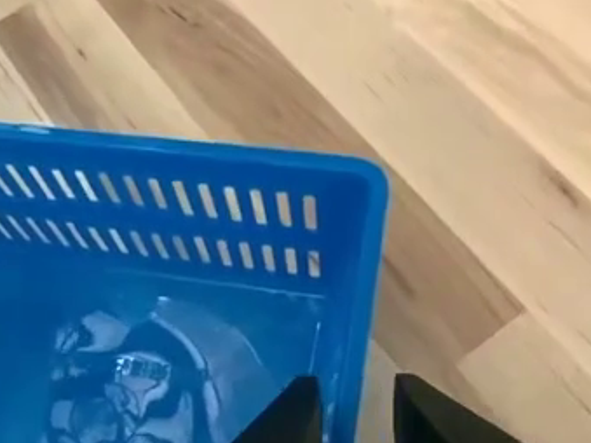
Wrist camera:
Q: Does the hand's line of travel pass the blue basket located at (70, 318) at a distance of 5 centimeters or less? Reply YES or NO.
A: NO
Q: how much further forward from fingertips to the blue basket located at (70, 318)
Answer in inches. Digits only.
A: 2.8
